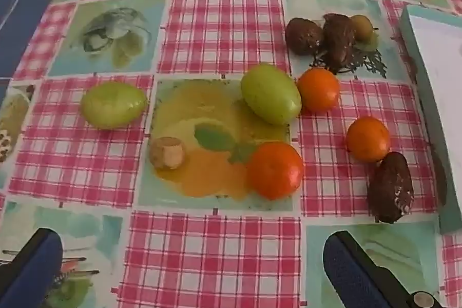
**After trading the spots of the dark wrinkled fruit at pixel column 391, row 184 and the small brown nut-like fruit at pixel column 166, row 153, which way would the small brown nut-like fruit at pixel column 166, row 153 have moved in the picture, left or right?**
Right

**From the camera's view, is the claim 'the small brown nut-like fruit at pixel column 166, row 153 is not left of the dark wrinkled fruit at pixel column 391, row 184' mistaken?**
Yes

